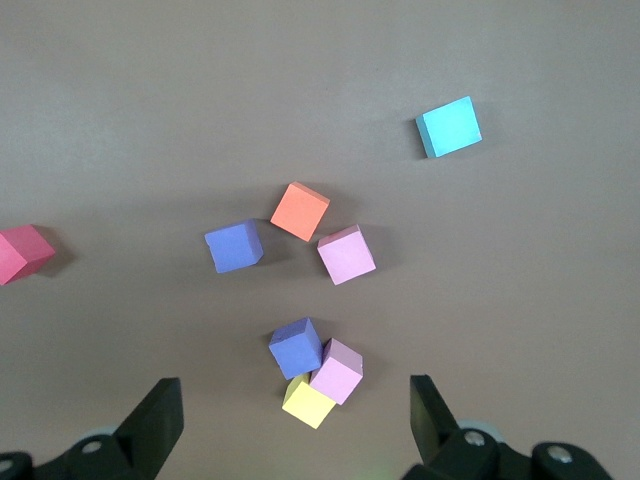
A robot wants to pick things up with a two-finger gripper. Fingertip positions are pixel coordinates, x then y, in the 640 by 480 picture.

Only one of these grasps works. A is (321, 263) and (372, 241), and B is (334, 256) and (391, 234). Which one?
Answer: A

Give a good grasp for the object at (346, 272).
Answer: [[320, 263], [373, 241]]

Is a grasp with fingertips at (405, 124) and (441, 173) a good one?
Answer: No

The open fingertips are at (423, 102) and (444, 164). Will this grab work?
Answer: Yes

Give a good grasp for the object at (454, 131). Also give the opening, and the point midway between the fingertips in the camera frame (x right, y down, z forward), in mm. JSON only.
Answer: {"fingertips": [[435, 97], [452, 160]], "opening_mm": 87, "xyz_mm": [162, -149, 513]}

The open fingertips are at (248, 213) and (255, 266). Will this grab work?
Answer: Yes

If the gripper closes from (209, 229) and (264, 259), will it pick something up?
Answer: Yes

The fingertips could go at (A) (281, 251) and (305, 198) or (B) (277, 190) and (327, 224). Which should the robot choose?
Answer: B

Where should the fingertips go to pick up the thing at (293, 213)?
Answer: [[277, 196], [326, 222]]

